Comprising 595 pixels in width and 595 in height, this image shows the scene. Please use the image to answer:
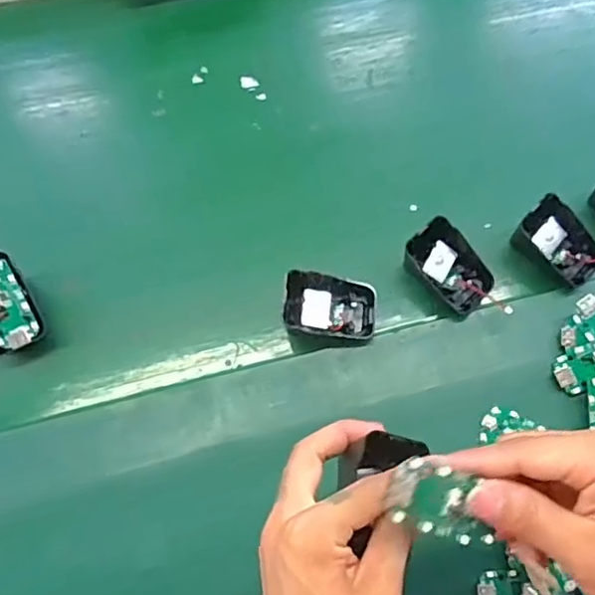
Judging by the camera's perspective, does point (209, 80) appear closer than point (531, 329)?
No

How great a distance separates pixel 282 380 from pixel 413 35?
0.35 metres

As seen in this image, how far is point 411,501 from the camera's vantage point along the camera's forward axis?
10.73 inches

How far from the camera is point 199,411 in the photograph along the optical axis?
0.44m

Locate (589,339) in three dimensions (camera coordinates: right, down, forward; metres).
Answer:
(0.216, 0.031, 0.425)

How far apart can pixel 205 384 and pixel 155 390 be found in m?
0.04

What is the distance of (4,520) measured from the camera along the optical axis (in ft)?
1.38

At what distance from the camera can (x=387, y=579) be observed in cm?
27.9

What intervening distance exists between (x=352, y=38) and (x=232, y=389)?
1.143ft

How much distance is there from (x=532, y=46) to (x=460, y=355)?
12.66 inches

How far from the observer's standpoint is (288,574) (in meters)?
0.27

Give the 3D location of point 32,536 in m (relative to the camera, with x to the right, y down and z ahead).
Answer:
(-0.168, 0.156, 0.418)

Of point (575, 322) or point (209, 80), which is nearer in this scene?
point (575, 322)

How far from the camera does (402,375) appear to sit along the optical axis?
0.44m

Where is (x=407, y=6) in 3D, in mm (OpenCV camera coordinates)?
(109, -278, 593)

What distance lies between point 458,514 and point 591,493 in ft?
0.20

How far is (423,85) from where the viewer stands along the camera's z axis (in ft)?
1.85

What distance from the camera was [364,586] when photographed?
0.27 metres

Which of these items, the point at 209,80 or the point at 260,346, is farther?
the point at 209,80

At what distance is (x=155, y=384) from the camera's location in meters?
0.46

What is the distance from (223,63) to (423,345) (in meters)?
0.32
